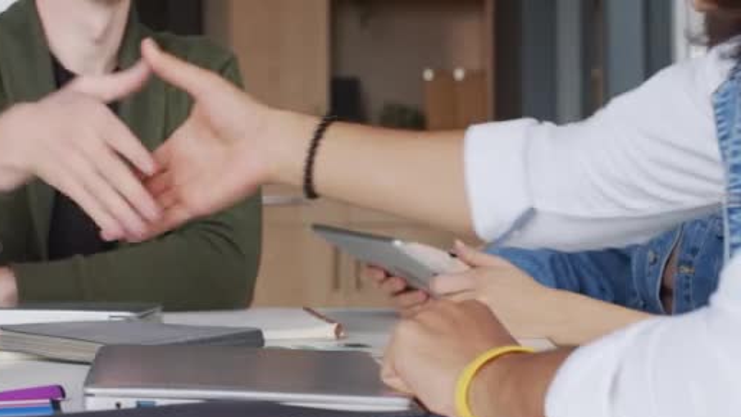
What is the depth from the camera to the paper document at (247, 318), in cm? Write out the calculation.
Edges: (163, 322), (337, 322)
True size parallel to the image plane ≈ 19.2 cm
Size in the image = 337 − 163 = 174 px
Focal length ≈ 1900 px
Depth = focal length × true size / size in the image = 1900 × 19.2 / 174 = 209.7 cm
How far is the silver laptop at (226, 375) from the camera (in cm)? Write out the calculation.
Edges: (83, 384), (409, 398)
True size parallel to the image plane ≈ 24.5 cm
Size in the image = √((409 − 83)² + (398 − 384)²) = 326 px
Depth = focal length × true size / size in the image = 1900 × 24.5 / 326 = 142.8 cm
